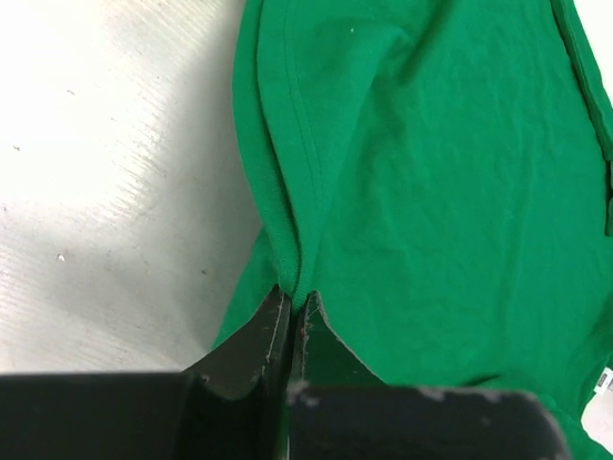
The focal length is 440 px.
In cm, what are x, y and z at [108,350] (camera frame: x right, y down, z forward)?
(-10.6, 6.5, 23.2)

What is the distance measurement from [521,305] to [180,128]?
0.330 metres

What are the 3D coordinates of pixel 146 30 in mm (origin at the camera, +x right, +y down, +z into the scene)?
(-82, -102, 227)

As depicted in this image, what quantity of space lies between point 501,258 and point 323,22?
241 mm

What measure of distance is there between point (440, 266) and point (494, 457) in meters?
0.319

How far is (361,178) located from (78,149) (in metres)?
0.167

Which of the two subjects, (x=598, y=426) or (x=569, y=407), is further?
(x=598, y=426)

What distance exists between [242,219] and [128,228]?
6.4 cm

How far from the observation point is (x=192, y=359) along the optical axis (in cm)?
25.4

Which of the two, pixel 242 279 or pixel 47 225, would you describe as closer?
pixel 47 225

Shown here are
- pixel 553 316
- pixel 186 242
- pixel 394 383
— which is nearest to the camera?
pixel 186 242

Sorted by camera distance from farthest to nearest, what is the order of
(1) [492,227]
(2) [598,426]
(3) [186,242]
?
(2) [598,426], (1) [492,227], (3) [186,242]

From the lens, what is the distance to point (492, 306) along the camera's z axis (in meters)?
0.372

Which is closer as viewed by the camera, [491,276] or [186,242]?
[186,242]

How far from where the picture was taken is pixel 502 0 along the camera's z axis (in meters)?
0.344

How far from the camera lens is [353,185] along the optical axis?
289mm

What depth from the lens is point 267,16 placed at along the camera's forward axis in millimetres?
248

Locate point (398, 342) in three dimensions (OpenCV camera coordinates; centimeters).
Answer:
(6.8, 8.4, 32.0)

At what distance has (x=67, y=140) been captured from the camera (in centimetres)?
21.4

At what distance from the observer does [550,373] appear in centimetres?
42.7

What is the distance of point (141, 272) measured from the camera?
9.31 inches

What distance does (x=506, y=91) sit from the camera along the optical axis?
0.357 m

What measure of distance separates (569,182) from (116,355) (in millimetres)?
414
